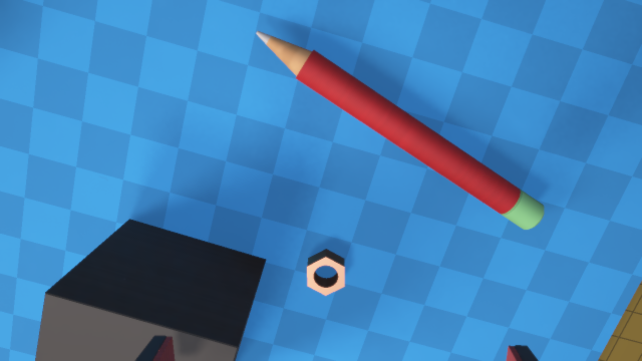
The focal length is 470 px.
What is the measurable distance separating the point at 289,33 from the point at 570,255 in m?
0.151

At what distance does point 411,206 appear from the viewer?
19.8 cm

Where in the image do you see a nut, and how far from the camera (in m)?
(325, 282), 0.206 m

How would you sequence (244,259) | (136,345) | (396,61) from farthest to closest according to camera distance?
(244,259) → (396,61) → (136,345)

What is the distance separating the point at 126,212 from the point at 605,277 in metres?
0.211

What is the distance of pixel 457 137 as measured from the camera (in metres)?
0.189

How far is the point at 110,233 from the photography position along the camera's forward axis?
0.678 feet

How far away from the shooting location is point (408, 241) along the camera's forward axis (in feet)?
0.666

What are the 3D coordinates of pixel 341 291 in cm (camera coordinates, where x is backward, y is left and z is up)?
(-21.1, -0.9, -5.0)

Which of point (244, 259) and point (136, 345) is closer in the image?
point (136, 345)

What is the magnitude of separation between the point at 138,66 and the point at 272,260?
9.8 cm

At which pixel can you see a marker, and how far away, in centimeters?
[407, 132], 17.6 centimeters

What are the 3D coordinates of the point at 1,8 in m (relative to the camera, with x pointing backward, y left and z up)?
(-0.180, 0.123, 0.066)

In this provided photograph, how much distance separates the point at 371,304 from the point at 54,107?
15.9 cm

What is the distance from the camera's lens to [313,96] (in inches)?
7.33

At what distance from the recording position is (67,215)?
0.671 feet

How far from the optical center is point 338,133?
0.624 feet

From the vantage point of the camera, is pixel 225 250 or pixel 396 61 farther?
pixel 225 250

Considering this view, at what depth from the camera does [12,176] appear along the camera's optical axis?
20.0 centimetres

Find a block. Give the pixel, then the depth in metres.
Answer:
(150, 299), 0.157 metres
